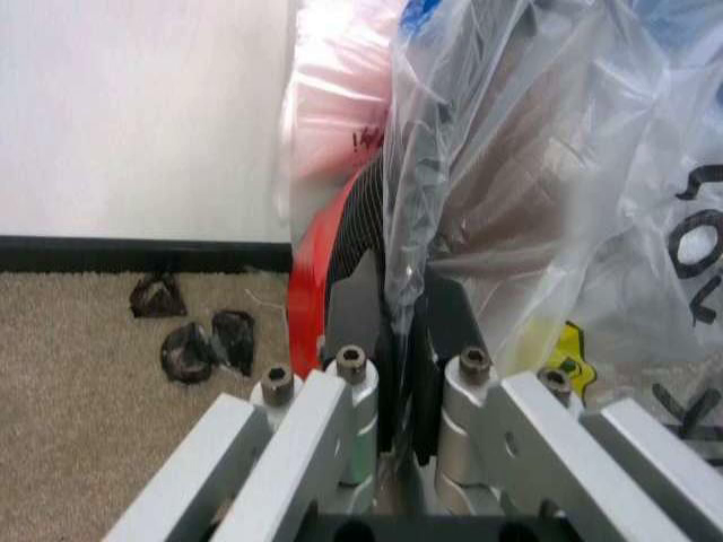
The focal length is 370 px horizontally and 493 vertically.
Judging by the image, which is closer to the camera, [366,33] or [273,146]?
[366,33]

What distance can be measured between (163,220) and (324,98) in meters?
0.25

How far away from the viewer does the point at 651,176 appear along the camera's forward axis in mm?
159

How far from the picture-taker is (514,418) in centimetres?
7.2

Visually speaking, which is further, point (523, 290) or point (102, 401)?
point (102, 401)

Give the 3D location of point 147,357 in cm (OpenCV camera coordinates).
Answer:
(-26.4, 7.8, 45.3)

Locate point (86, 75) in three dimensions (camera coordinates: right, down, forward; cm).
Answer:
(-22.6, -12.4, 30.0)

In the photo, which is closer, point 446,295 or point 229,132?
point 446,295

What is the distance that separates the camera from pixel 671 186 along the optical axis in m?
0.16

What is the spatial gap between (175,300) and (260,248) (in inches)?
4.85

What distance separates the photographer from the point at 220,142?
0.38 metres

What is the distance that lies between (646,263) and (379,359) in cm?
15.2

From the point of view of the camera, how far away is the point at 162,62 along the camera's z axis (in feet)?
1.01

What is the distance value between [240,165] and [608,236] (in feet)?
1.14

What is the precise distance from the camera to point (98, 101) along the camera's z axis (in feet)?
1.04

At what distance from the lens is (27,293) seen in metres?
0.43

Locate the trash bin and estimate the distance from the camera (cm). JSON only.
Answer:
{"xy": [345, 254], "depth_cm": 14.1}

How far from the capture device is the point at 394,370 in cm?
10.4
